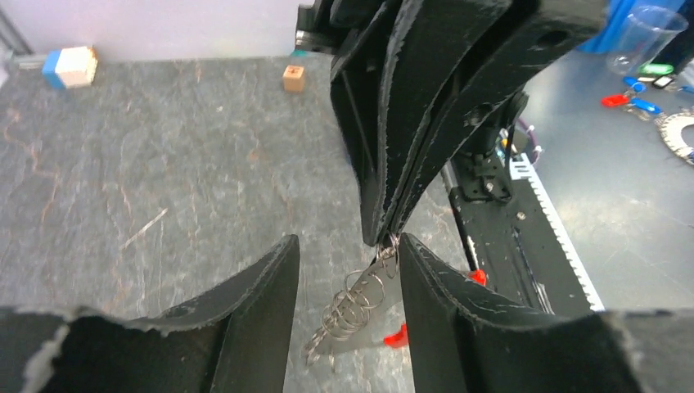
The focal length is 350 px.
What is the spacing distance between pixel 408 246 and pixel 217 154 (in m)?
0.449

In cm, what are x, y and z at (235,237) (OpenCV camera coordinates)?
(-14.3, 4.8, 43.0)

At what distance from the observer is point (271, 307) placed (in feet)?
0.311

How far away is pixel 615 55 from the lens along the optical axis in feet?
2.134

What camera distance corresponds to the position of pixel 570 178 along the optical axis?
49.9 centimetres

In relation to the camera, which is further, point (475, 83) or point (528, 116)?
point (528, 116)

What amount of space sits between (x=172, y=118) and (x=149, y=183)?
0.437ft

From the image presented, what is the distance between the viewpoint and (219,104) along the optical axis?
0.578m

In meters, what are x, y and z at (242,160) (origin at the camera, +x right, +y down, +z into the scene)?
(-0.157, -0.052, 0.505)

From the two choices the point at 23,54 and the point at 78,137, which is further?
the point at 23,54

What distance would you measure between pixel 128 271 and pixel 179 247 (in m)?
0.058

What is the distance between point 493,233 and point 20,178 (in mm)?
633

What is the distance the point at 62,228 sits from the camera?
0.431 metres

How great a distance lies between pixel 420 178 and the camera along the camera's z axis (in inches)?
5.37

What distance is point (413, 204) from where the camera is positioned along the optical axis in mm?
146

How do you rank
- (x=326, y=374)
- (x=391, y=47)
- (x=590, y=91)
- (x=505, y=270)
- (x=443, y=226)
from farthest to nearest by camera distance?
(x=590, y=91), (x=443, y=226), (x=505, y=270), (x=326, y=374), (x=391, y=47)

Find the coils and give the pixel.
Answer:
[364, 299]

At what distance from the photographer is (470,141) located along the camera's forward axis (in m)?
0.484
